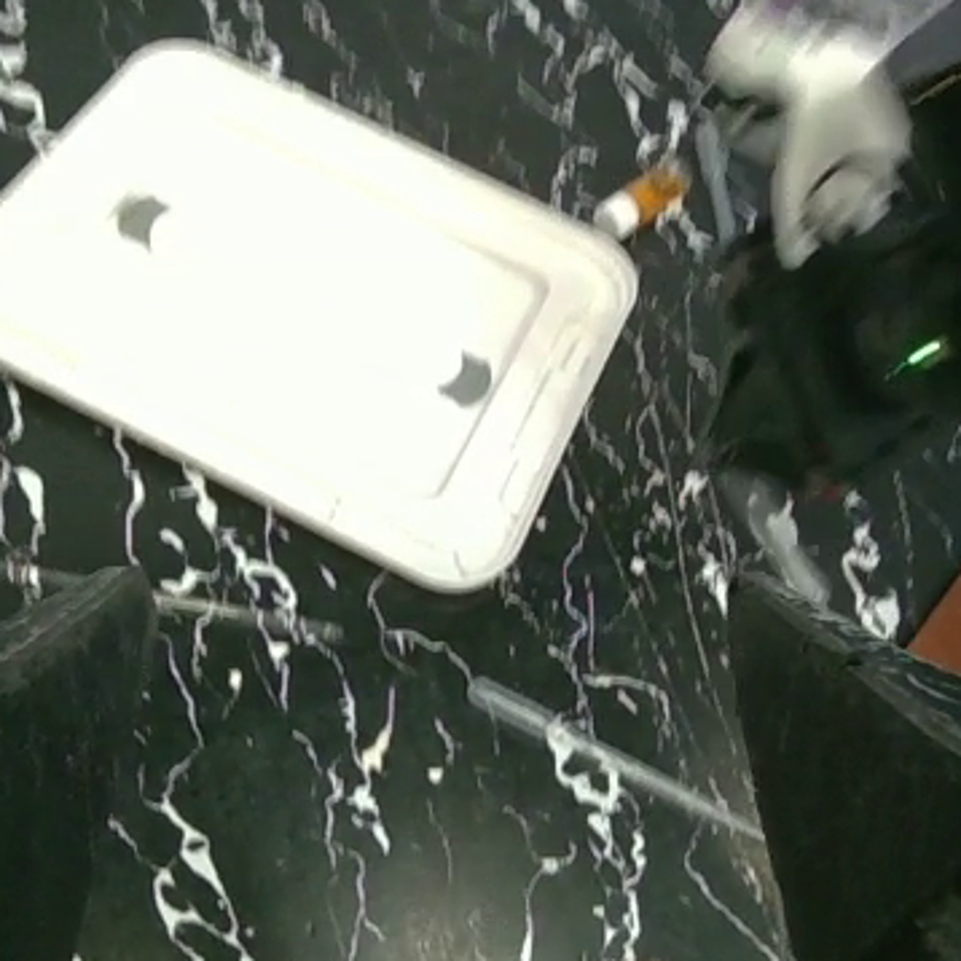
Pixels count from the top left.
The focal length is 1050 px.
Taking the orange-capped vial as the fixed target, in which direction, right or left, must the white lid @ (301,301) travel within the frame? right
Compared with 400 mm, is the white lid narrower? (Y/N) Y
